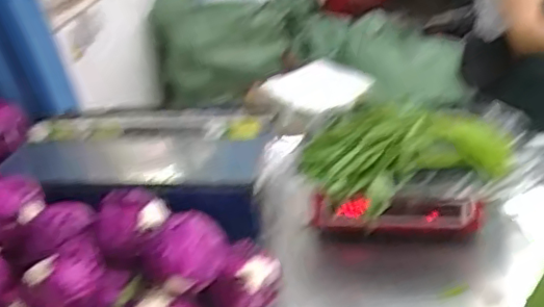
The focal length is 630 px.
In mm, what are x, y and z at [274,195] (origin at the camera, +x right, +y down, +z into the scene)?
(4, 76, 1144)

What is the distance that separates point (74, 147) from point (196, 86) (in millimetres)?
1498

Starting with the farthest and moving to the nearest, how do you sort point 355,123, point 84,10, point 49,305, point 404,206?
1. point 84,10
2. point 355,123
3. point 404,206
4. point 49,305

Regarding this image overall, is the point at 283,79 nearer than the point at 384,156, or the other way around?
the point at 384,156

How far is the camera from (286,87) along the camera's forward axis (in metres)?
2.071

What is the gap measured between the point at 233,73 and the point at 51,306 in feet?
6.136

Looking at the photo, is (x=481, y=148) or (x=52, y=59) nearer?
(x=481, y=148)

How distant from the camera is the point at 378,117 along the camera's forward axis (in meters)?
1.091

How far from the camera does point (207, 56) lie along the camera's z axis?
2578 mm

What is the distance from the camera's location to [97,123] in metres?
1.256

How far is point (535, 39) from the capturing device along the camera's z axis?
153.4 centimetres

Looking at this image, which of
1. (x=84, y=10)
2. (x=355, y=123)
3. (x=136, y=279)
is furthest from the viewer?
(x=84, y=10)

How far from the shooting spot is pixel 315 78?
206.0cm

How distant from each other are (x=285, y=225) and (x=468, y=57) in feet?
2.671

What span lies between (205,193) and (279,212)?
0.177 metres

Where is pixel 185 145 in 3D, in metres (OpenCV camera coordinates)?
(-0.163, -0.016, 1.187)

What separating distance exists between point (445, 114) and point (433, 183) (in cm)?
16.6

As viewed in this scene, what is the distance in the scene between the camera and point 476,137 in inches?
42.87

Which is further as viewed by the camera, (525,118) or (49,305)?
(525,118)

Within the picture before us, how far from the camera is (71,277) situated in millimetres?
837

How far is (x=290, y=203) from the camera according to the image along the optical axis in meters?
1.144

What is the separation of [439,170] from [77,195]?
2.009ft

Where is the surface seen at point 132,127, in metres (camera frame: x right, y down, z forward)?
(-0.278, -0.052, 1.252)
